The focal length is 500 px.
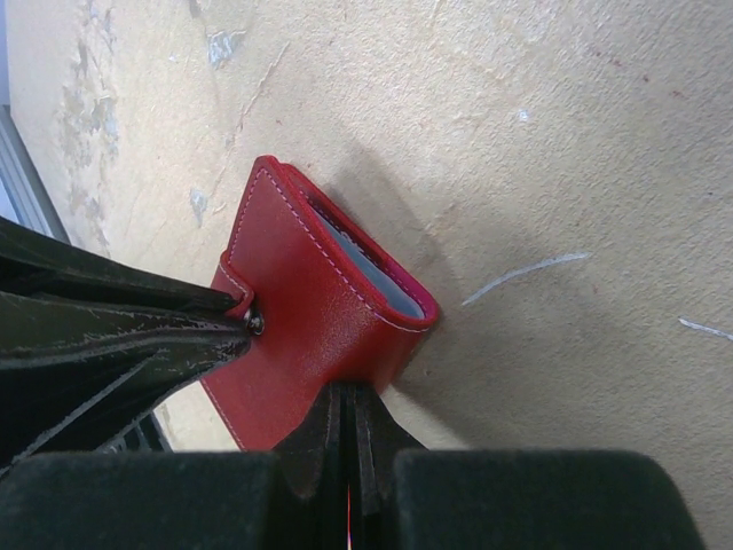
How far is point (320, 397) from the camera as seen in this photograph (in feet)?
0.403

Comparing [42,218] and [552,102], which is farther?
[42,218]

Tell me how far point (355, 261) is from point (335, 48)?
64 mm

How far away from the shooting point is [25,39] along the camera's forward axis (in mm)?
388

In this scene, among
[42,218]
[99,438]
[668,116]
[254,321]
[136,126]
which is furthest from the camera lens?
[42,218]

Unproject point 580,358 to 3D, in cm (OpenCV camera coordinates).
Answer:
(4.8, 1.9, 11.2)

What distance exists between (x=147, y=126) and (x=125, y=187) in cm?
5.4

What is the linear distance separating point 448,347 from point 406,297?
1.8 cm

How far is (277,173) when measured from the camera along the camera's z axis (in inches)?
5.70

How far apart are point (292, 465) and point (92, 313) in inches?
2.52

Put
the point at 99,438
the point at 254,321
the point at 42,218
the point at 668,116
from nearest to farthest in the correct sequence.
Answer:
the point at 668,116 → the point at 99,438 → the point at 254,321 → the point at 42,218

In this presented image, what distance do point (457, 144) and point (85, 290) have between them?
0.321ft

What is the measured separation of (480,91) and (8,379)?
0.124 m

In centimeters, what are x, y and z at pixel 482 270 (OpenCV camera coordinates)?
(2.9, -0.1, 12.6)

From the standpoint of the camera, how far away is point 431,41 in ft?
0.406

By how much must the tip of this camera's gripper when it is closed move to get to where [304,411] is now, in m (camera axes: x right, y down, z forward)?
(-0.015, 0.015, 0.008)

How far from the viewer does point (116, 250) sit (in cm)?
32.5

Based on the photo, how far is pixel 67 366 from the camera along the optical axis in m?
0.114

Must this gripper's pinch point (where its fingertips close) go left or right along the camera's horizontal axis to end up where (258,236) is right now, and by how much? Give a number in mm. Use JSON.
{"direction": "left", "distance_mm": 29}

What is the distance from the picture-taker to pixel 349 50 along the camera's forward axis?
14.4 centimetres

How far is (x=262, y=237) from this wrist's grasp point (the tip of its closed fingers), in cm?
4.9

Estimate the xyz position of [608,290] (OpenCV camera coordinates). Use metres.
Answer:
(0.051, 0.003, 0.104)

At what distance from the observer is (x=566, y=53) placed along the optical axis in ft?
0.333

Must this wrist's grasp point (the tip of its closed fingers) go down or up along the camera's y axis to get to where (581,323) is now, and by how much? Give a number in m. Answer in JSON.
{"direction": "up", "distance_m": 0.017}

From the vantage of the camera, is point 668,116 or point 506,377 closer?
point 668,116

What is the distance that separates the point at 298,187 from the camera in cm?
14.5

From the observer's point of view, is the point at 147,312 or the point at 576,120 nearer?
the point at 576,120
